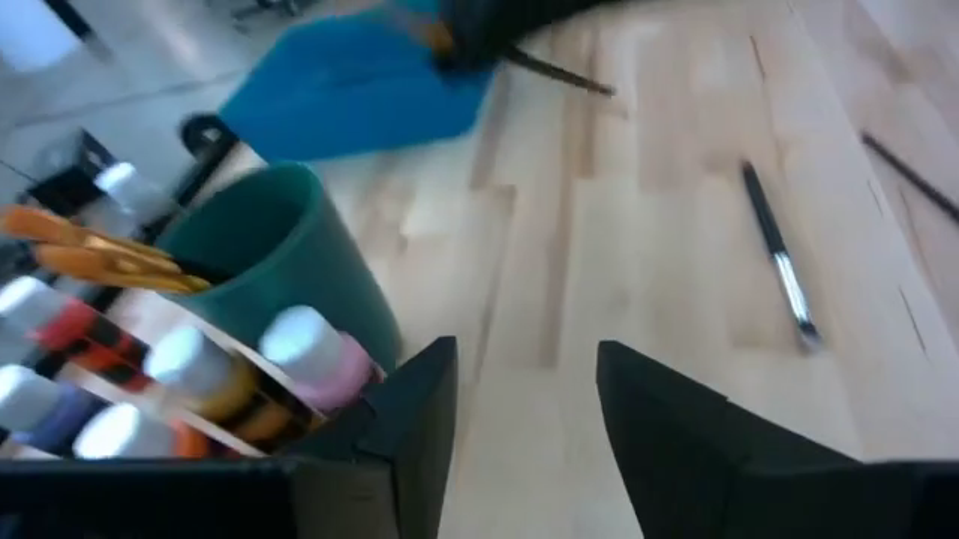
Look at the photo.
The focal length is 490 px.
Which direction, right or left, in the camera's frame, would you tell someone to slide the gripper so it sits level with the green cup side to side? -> Left
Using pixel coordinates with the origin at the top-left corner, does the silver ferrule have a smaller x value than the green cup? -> No
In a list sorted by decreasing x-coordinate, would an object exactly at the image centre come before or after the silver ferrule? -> After
